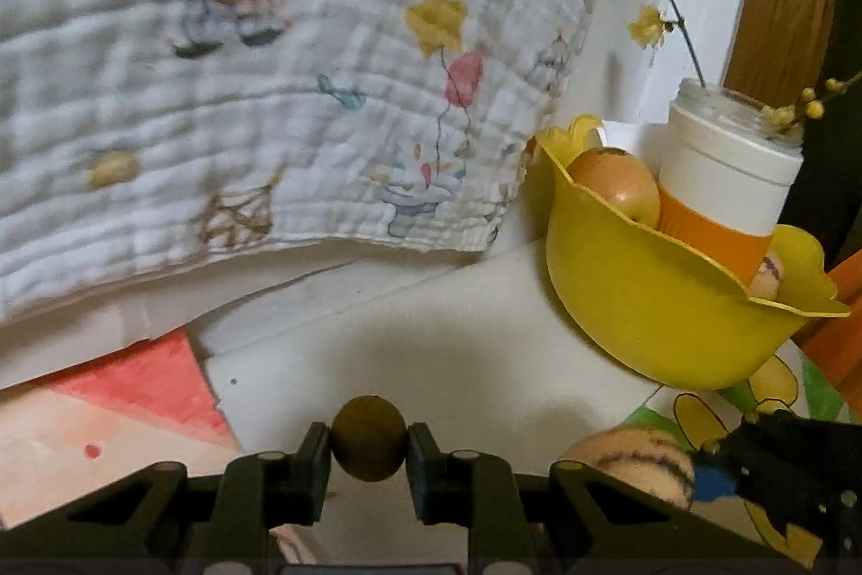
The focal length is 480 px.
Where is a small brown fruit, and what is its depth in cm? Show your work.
Pixel: (368, 438)
Edge pixels: (369, 395), (369, 482)
Size in pixels = 482 - 395 = 87 px
Real size ~ 2.8 cm
Distance from the camera = focal length * real size / size in pixels = 480 * 2.8 / 87 = 15.4 cm
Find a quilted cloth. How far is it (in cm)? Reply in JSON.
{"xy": [171, 100], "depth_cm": 12.5}
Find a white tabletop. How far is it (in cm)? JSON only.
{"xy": [428, 337], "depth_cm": 25.3}
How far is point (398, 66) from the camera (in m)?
0.159
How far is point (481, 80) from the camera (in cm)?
18.1
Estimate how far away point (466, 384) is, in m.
0.232
